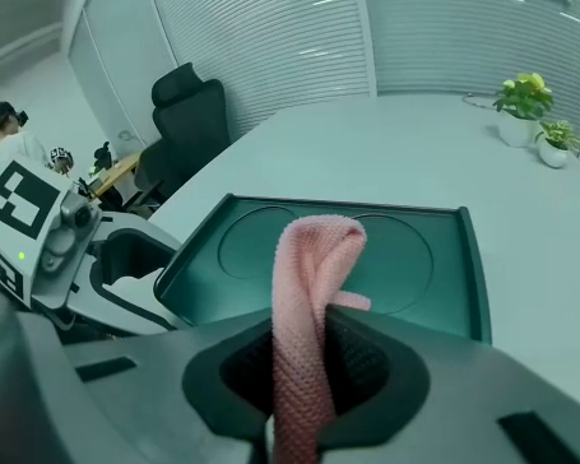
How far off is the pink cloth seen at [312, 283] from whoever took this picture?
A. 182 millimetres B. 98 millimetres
B. 98 millimetres

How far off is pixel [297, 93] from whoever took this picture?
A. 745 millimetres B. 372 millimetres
A. 745 millimetres

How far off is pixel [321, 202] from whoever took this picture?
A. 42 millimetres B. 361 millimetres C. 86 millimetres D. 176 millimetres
D. 176 millimetres

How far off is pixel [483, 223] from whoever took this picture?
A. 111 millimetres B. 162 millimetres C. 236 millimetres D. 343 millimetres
B. 162 millimetres

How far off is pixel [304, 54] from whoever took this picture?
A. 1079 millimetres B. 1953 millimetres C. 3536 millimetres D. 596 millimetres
D. 596 millimetres

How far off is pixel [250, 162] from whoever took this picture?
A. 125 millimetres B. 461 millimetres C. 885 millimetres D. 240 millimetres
B. 461 millimetres

